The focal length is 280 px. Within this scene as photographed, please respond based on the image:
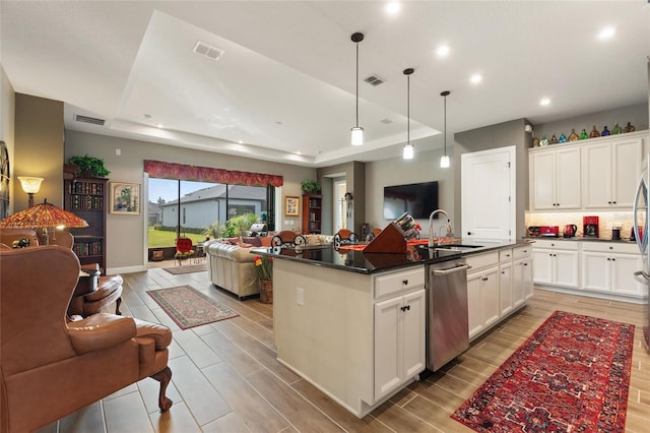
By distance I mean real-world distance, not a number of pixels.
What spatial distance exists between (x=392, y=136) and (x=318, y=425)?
619 cm

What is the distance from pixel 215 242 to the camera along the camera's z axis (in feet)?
17.3

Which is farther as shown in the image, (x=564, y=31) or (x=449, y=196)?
(x=449, y=196)

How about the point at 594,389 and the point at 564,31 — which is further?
the point at 564,31

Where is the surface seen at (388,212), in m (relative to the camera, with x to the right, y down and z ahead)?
(1.83, -0.10, 8.15)

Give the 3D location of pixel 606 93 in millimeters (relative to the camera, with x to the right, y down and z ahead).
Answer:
(3901, -1708, 3918)

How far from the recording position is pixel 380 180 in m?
8.55

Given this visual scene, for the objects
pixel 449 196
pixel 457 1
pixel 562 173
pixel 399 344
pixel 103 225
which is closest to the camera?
pixel 399 344

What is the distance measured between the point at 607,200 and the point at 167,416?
6.08m

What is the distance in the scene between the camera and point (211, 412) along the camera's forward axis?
1.76 meters

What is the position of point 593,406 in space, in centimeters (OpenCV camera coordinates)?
(172, 121, 181)

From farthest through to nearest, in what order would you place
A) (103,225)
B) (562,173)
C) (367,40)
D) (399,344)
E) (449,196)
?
(449,196), (103,225), (562,173), (367,40), (399,344)

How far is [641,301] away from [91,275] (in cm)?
656

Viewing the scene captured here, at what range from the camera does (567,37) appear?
107 inches

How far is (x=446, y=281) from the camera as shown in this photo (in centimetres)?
215

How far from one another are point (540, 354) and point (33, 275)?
11.6 ft

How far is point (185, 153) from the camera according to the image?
7148mm

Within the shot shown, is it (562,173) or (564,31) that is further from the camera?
(562,173)

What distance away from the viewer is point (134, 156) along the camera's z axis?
6473 millimetres

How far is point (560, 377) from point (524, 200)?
3.58m

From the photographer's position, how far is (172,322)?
10.7 ft

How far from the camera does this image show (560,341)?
2.77 m

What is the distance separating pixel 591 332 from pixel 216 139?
7.59 meters
